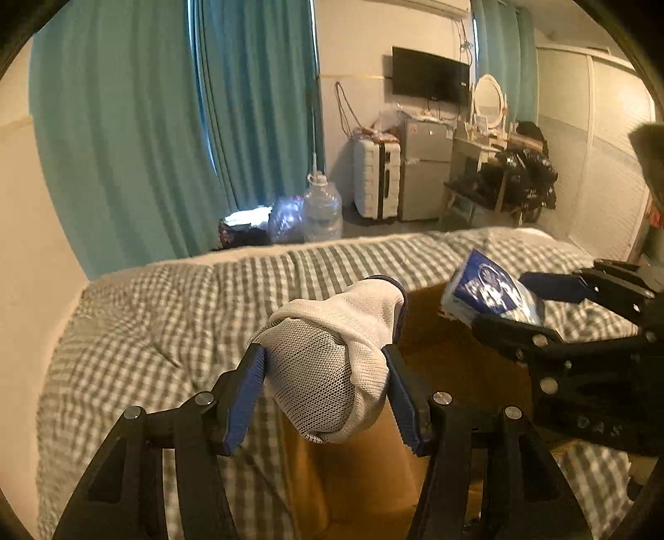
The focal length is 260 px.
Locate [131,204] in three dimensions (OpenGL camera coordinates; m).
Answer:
(-0.828, 0.333, -0.821)

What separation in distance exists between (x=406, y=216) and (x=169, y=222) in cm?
156.2

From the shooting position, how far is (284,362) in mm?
105

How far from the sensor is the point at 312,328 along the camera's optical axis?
0.11 meters

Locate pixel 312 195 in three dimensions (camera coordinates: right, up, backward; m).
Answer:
(-0.070, 0.498, -1.411)

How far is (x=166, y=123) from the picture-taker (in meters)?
1.00

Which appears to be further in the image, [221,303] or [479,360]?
[221,303]

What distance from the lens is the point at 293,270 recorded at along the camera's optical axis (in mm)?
406

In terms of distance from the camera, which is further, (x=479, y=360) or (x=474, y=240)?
(x=474, y=240)

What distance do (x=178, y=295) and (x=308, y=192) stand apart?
119.2 cm

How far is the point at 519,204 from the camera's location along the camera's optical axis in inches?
40.09

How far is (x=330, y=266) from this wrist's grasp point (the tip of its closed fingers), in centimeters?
28.0

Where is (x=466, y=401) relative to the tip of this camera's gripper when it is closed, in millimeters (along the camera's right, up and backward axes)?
(152, -92, -89)

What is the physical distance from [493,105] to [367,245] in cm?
223.5

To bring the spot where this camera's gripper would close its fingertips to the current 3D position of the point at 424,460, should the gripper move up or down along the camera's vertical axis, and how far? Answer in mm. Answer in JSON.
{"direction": "down", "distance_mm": 132}

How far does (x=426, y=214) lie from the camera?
177.2 centimetres

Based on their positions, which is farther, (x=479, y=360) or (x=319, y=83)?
(x=319, y=83)

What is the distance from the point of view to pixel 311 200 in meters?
1.42

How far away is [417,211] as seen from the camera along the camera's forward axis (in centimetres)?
174.4

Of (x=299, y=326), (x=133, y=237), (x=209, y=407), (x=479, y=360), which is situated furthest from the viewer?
(x=133, y=237)

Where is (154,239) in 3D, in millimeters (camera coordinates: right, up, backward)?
(-825, 207, -1018)

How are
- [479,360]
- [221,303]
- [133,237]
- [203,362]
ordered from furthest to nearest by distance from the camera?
1. [133,237]
2. [221,303]
3. [203,362]
4. [479,360]

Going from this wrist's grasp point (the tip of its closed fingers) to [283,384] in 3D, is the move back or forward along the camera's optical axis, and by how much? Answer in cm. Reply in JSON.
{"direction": "back", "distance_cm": 2.8}

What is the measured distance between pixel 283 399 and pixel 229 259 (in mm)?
427

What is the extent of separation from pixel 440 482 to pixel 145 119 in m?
1.43

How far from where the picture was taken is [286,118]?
1523mm

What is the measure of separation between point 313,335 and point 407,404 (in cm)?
4.9
